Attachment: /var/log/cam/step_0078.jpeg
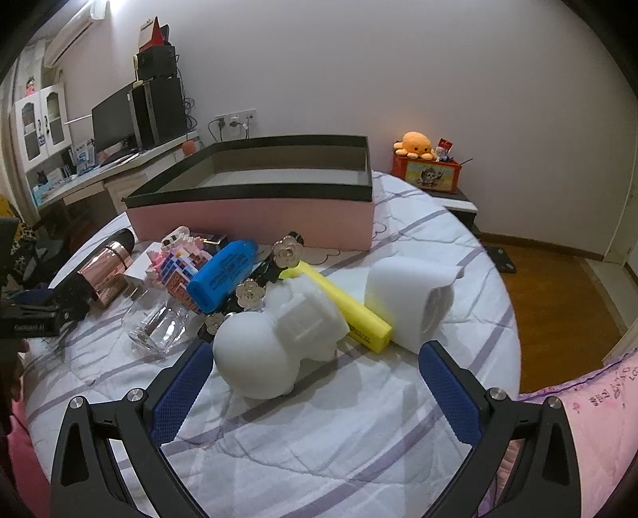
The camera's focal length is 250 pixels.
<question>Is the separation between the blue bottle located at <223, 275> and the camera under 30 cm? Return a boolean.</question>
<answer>True</answer>
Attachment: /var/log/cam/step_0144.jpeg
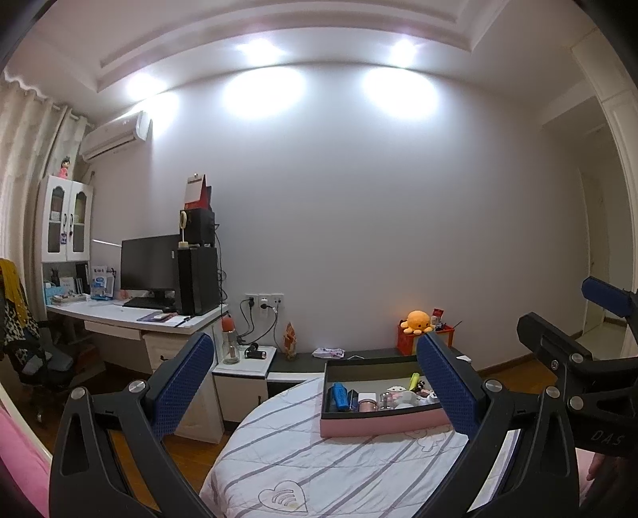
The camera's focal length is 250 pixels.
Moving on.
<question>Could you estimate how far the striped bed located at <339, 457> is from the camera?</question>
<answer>30.5 cm.</answer>
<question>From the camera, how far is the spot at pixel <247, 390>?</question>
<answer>114.0 cm.</answer>
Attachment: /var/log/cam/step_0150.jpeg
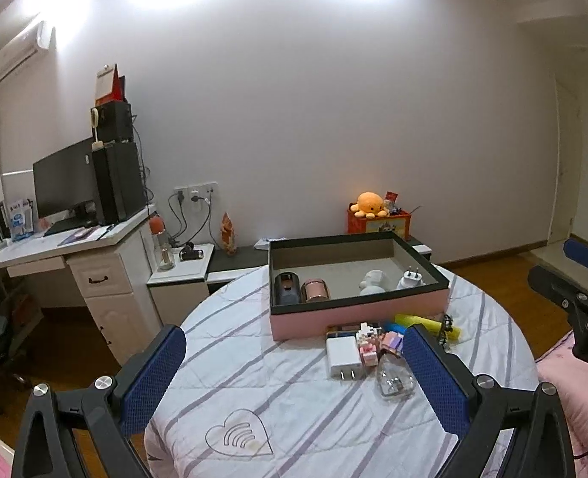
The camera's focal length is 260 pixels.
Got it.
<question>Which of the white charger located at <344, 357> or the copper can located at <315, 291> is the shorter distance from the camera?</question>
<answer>The white charger.</answer>
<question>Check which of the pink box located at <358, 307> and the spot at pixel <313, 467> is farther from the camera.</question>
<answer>The pink box located at <358, 307>.</answer>
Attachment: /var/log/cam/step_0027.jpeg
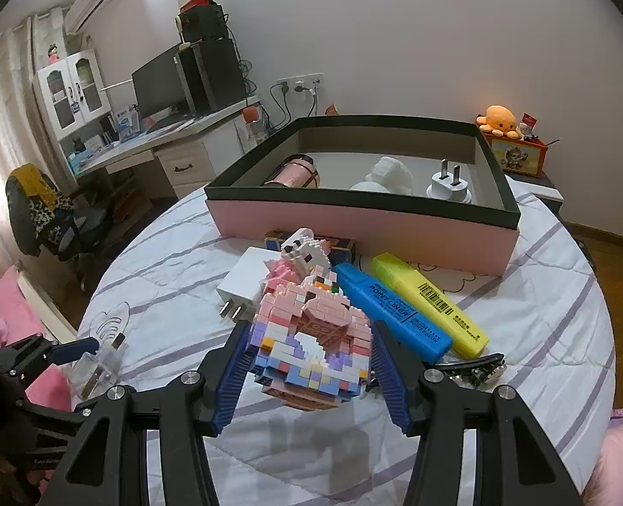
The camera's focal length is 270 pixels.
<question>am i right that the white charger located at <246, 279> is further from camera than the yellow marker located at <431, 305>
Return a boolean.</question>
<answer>True</answer>
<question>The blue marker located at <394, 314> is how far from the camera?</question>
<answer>15.1 cm.</answer>
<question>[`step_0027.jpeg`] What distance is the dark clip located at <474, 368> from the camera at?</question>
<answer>11.9 cm.</answer>
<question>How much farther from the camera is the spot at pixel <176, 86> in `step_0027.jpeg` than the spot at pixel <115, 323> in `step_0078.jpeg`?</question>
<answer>97.9 cm.</answer>
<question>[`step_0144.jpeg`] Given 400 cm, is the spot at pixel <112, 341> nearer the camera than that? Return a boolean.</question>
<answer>True</answer>
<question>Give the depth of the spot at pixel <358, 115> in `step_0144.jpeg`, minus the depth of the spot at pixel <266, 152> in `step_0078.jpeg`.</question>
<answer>110.3 cm.</answer>
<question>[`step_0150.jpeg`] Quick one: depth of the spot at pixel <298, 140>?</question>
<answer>135.8 cm.</answer>
